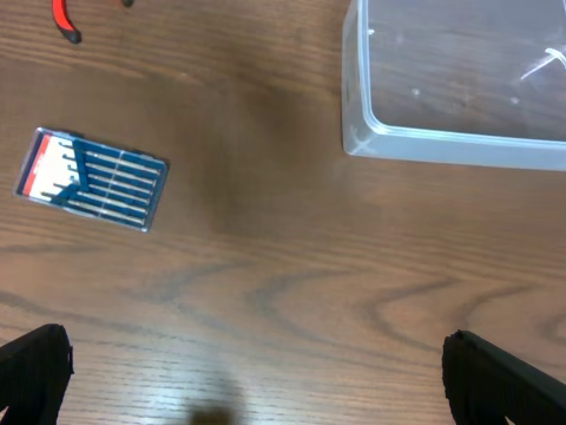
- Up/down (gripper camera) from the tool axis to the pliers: up
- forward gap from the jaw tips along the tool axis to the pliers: 36.1cm
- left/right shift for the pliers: 19.5cm to the left
